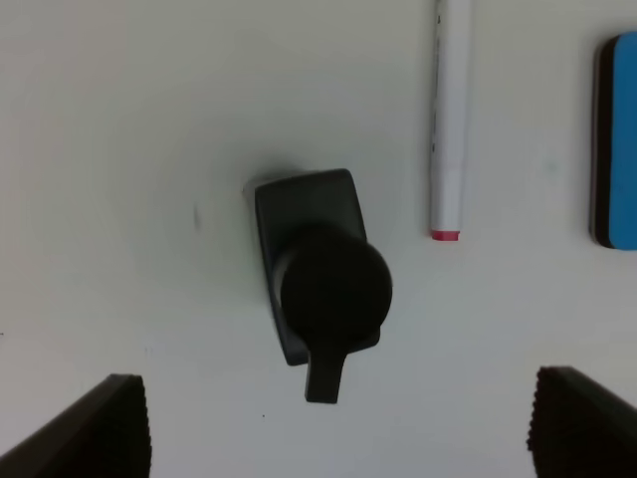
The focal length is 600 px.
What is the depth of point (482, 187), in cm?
33.8
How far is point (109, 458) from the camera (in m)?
0.096
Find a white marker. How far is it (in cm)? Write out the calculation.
Position in the image: (454, 14)
Edge pixels: (432, 119), (466, 121)
Apparent span = √((466 − 432)² + (121 − 119)²) = 34 px
Real span ≈ 1.9 cm
Depth = focal length × real span ÷ apparent span = 600 × 1.9 ÷ 34 = 33.5 cm
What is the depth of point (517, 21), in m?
0.330
